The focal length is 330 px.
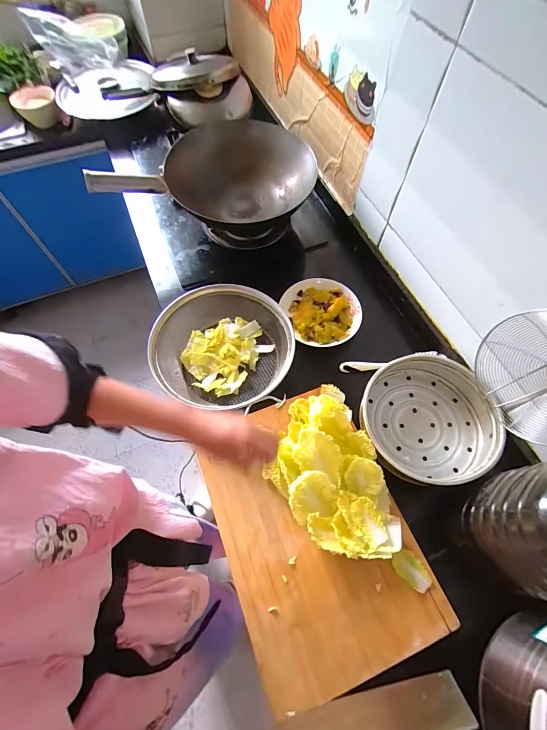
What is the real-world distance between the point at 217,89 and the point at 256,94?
18.2 cm

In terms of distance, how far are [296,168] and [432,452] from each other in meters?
0.719

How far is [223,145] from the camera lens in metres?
0.849

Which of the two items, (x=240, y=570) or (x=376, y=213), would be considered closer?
(x=240, y=570)

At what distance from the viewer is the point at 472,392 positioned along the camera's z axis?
26.03 inches

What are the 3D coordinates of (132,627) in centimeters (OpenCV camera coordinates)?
(-14.6, 27.1, 34.0)

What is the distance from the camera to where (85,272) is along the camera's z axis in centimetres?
146.8

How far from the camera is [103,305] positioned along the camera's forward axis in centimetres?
157.2

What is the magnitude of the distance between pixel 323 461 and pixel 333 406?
9.3cm

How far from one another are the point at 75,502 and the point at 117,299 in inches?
59.77

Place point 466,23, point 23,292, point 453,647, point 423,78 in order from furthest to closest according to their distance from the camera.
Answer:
point 23,292, point 453,647, point 423,78, point 466,23

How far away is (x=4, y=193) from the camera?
1.110 metres

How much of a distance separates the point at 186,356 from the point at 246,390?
0.466 ft

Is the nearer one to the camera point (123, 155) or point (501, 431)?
point (501, 431)

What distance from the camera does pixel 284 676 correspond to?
0.468m

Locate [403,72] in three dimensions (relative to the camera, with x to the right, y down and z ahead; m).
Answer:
(0.210, -0.472, 0.530)

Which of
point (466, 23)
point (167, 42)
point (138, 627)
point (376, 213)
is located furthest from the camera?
point (167, 42)

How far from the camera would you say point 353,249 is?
85.3 centimetres

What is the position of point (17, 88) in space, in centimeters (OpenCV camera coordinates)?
(-76.0, -82.2, 97.6)

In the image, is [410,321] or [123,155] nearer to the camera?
[410,321]

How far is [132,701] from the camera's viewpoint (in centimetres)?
32.6

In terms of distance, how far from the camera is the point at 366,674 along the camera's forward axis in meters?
0.471

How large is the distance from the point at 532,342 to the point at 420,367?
220 mm
